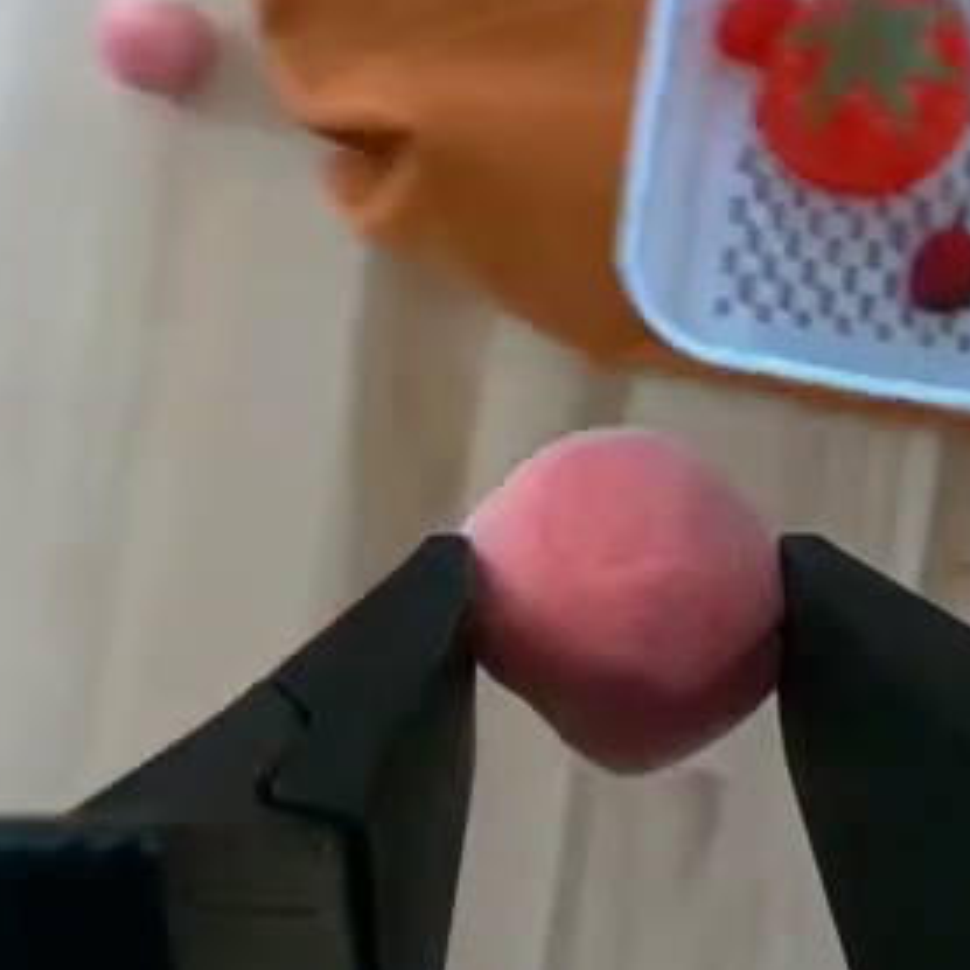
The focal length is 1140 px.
1. Regardless of apparent size in the photo, which is smaller, the red tomato @ (870, 89) or the pink ball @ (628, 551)?
A: the red tomato B: the pink ball
B
2. In which horizontal direction must the red tomato @ (870, 89) be translated to be centred in the frame?
A: left B: right
A
3. With the red tomato @ (870, 89) as the destination, does the pink ball travel closer to the camera or farther from the camera?
A: closer B: farther
B
4. If the pink ball stays put, which way does the red tomato @ (870, 89) go to reach it, right or left?
A: left B: right
A
5. To get the red tomato @ (870, 89) onto the pink ball, is the required image direction down or up?
A: down B: up
A
